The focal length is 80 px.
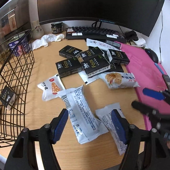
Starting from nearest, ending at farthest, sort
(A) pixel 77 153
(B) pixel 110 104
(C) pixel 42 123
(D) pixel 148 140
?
(D) pixel 148 140 < (A) pixel 77 153 < (C) pixel 42 123 < (B) pixel 110 104

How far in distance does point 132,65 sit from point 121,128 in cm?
24.6

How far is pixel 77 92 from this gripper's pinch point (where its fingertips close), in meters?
0.038

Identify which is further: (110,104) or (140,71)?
(140,71)

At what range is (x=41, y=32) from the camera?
0.951ft

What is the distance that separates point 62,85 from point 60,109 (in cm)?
5.4

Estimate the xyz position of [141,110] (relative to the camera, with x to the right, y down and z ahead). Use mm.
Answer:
(115, 51, 128)

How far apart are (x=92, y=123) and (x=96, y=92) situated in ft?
0.240

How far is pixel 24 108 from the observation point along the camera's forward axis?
0.453 ft

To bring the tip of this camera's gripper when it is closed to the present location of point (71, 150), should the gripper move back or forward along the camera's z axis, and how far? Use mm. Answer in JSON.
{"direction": "back", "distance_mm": 20}

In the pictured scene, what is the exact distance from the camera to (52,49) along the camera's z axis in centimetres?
24.8

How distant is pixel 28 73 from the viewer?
0.615 ft

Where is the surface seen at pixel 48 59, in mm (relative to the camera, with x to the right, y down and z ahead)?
(-113, -79, 219)

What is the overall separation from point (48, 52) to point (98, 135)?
27.4 centimetres

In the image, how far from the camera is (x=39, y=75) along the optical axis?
18.8 centimetres

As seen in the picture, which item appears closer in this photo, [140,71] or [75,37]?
[140,71]

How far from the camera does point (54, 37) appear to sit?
28.4cm

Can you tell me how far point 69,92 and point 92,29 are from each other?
12.60 inches

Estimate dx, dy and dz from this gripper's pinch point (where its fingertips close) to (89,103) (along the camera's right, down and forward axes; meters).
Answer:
(0.004, -0.003, 0.034)

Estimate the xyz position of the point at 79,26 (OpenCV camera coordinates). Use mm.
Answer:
(-32, -298, 328)

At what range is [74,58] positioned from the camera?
0.199 m

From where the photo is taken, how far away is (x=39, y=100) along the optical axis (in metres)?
0.153

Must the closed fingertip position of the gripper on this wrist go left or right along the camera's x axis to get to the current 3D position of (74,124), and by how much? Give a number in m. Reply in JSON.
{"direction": "left", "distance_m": 0.026}

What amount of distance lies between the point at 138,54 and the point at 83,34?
0.866ft

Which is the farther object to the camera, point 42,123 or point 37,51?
point 37,51

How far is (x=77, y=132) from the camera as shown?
12.0cm

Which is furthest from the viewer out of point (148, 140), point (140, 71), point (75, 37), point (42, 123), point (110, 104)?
point (75, 37)
